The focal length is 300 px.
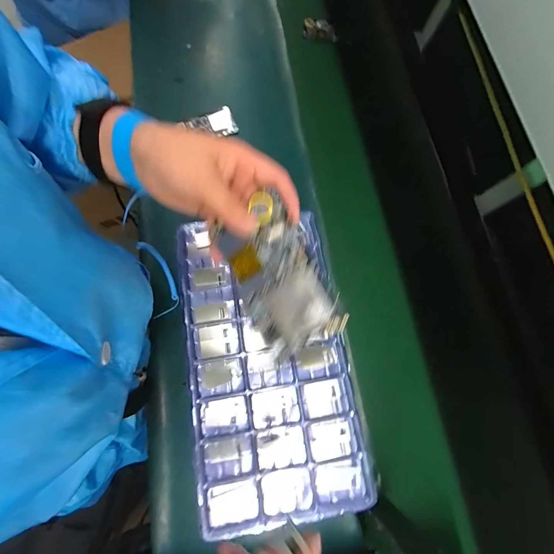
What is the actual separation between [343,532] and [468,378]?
15.56 inches

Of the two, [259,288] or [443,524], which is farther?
[443,524]

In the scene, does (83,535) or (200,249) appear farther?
(83,535)

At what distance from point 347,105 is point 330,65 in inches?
4.51

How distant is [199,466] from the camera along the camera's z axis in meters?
0.352

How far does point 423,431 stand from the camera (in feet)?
1.963

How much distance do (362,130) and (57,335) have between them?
75.8 cm

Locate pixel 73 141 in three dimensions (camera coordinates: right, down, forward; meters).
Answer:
(-0.170, -0.112, 0.248)

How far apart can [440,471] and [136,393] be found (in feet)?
1.814

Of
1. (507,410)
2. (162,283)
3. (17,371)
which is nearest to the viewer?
(17,371)

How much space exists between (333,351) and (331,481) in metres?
0.153

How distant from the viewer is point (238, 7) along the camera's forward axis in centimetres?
72.9

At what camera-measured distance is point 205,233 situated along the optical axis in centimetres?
42.9

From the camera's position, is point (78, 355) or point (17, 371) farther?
point (78, 355)

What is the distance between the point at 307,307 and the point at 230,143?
141 mm

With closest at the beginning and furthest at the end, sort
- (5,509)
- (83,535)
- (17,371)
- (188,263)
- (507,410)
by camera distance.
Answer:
(17,371)
(5,509)
(188,263)
(507,410)
(83,535)

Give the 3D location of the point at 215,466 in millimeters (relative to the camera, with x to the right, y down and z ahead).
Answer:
(-74, 229, 361)

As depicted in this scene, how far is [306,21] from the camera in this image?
73.2cm

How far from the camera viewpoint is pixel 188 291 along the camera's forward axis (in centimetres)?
40.8

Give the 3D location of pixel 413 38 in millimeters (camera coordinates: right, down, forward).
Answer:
(340, -596, 744)

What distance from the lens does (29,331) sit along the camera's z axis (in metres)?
0.175

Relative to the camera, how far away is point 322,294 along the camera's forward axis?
229 millimetres

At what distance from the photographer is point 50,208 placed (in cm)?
21.1
